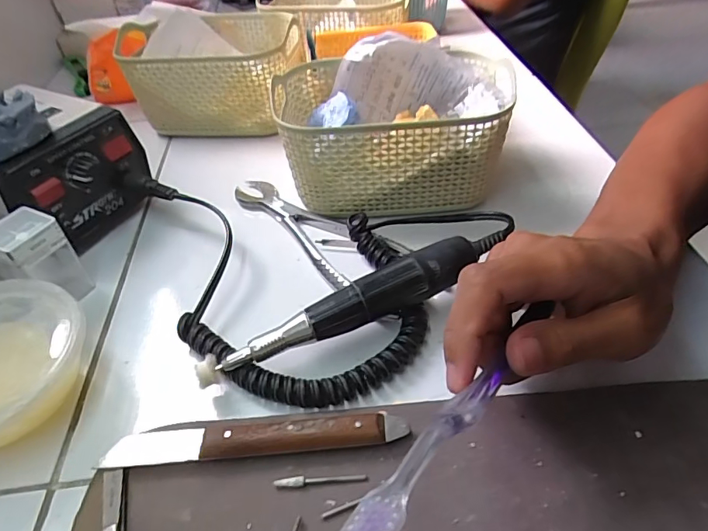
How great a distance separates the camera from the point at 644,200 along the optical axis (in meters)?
0.29

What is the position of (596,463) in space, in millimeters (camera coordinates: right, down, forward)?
(115, 93, 226)

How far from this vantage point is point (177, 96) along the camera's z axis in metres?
0.45

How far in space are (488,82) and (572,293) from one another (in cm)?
23.1

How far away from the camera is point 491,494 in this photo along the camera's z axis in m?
0.22

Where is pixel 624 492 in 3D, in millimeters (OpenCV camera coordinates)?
(122, 103, 216)

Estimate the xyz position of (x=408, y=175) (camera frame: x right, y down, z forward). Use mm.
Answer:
(38, -64, 336)

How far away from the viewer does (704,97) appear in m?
0.35

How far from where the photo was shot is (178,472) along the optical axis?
234 millimetres

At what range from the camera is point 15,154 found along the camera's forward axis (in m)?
0.31

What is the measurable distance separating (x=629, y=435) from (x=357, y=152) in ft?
0.74

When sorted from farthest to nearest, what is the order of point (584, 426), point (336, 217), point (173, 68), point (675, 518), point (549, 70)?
point (549, 70) > point (173, 68) > point (336, 217) > point (584, 426) > point (675, 518)

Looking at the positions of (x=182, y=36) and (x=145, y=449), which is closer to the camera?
(x=145, y=449)

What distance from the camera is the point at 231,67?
1.375ft

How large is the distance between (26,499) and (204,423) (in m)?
0.09

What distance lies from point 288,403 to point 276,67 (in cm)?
31.0

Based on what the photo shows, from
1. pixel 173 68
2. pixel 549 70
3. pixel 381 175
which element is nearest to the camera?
pixel 381 175

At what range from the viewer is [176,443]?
0.24 metres

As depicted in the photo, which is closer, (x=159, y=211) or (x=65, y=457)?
(x=65, y=457)

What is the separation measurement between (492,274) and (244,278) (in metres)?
0.20

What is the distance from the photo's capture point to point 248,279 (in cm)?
33.6

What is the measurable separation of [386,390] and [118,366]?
163mm
